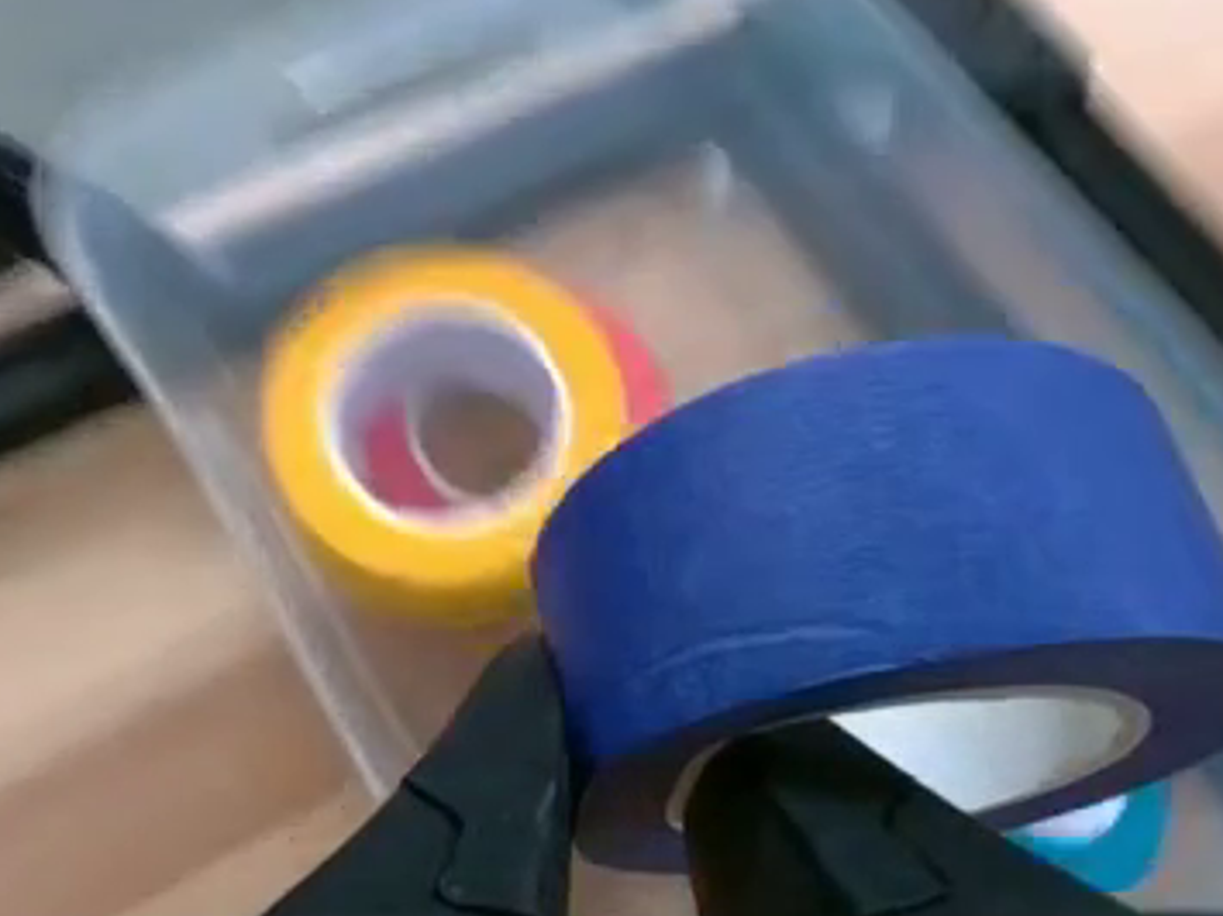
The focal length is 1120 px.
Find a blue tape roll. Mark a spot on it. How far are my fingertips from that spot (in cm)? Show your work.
Where the fingertips would meet: pixel (637, 683), depth ≈ 10.9 cm
Blue tape roll: pixel (897, 528), depth ≈ 8.0 cm
Forward = object depth - fingertip depth = 8.0 - 10.9 = -2.9 cm
Right of the fingertips ≈ 1.6 cm
Down from the fingertips ≈ -1.6 cm
Distance = sqrt(forward^2 + right^2 + down^2) = sqrt((-2.9)^2 + 1.6^2 + (-1.6)^2) = 3.7 cm
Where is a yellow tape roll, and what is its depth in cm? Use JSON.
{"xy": [428, 318], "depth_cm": 20.2}
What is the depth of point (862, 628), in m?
0.077
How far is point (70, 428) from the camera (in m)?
0.246
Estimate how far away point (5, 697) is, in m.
0.225
